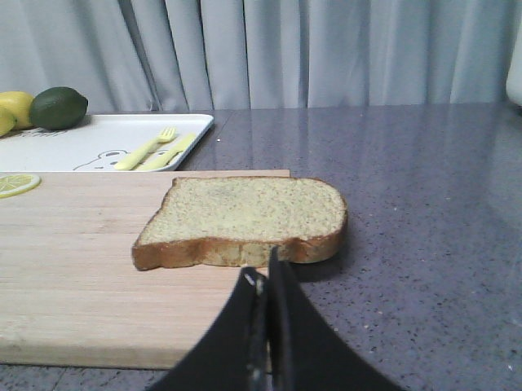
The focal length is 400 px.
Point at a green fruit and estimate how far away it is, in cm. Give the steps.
Location: (59, 107)
Edge pixels: (58, 86), (58, 129)
Span in the image = 129 - 86 = 43 px
Actual span ≈ 6.8 cm
Distance from the camera = focal length * actual span / span in the image = 400 * 6.8 / 43 = 63.3 cm
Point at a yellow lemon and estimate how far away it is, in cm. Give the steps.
Location: (17, 102)
Edge pixels: (16, 91), (16, 129)
Span in the image = 129 - 91 = 38 px
Actual span ≈ 6.1 cm
Distance from the camera = focal length * actual span / span in the image = 400 * 6.1 / 38 = 64.2 cm
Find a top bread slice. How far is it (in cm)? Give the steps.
Location: (220, 221)
Edge pixels: (147, 224), (346, 218)
Span in the image = sqrt((346 - 147)^2 + (224 - 218)^2) = 199 px
Actual span ≈ 14.0 cm
Distance from the camera = focal length * actual span / span in the image = 400 * 14.0 / 199 = 28.1 cm
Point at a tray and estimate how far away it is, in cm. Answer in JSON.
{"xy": [91, 147], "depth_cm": 56.4}
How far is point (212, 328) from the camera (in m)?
0.081
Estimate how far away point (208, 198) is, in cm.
32.0
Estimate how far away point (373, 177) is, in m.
0.429
